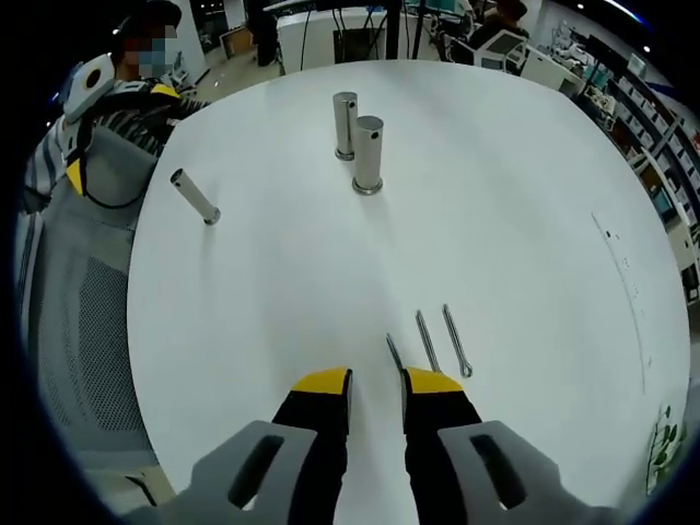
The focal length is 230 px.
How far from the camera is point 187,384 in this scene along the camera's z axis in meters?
0.124

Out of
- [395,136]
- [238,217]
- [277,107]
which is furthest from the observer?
[277,107]

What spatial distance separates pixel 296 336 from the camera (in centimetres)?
14.2

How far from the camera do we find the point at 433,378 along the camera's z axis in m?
0.093

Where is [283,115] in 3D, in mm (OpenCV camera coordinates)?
(-105, -197, 240)

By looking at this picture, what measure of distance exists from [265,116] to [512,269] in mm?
336

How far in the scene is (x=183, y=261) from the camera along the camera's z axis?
163 millimetres

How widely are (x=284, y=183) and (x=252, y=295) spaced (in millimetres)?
104

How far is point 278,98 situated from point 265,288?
29.4 centimetres

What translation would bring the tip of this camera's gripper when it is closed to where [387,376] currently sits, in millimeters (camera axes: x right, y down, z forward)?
(10, 6, 7)

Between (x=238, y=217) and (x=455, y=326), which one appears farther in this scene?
(x=238, y=217)

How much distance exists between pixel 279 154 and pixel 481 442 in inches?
10.31

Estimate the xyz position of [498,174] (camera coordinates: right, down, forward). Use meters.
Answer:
(0.139, -0.097, 0.199)

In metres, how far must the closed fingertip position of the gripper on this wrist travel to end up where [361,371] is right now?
0.011

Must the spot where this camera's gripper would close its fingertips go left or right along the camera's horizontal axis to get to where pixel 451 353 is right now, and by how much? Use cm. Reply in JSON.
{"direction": "right", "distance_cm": 5.3}

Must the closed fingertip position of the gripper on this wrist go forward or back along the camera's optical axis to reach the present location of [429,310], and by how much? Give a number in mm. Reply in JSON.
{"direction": "forward", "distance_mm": 23}

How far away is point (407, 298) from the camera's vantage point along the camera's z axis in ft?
0.499

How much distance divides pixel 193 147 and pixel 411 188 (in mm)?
309

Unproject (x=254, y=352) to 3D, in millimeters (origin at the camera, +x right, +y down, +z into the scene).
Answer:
(-75, 58, 137)

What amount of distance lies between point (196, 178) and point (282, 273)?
7.06 inches

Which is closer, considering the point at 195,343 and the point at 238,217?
the point at 195,343

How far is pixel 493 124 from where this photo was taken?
241 mm

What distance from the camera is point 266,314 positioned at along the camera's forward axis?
14.7cm

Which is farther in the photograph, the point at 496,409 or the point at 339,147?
the point at 339,147

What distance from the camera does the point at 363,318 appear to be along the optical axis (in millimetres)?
147

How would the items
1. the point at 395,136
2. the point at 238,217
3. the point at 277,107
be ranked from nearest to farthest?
the point at 238,217
the point at 395,136
the point at 277,107

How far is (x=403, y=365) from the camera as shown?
0.444 feet
